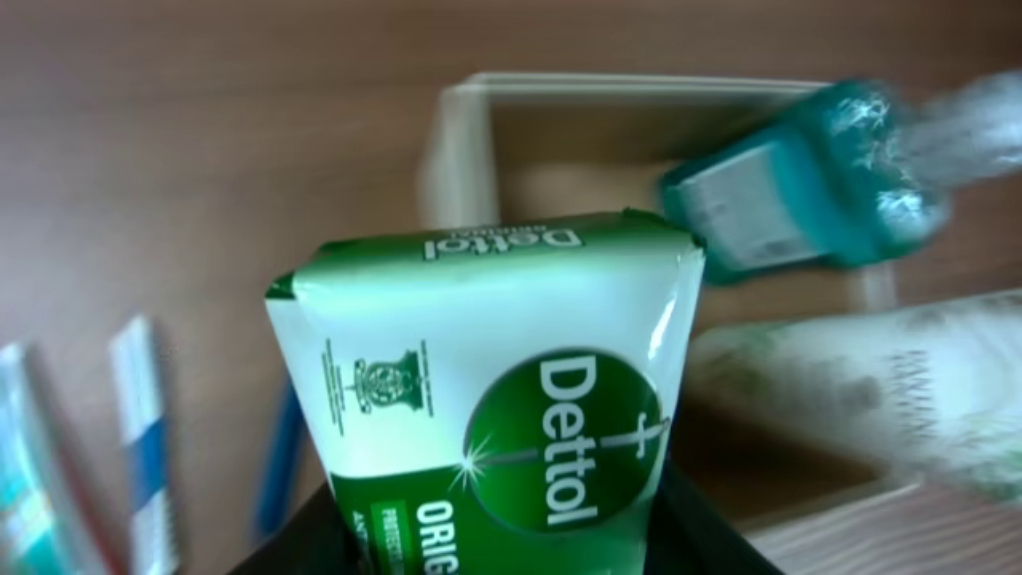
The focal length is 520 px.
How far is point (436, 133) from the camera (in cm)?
28.7
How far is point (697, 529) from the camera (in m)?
0.063
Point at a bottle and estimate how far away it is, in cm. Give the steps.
Pixel: (824, 190)
Edge pixels: (834, 86), (857, 266)
Apparent size = sqrt((857 - 834)^2 + (266 - 86)^2) = 181 px
Real size: about 7.6 cm
Depth = focal length * real size / apparent size = 520 * 7.6 / 181 = 21.8 cm
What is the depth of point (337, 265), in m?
0.062
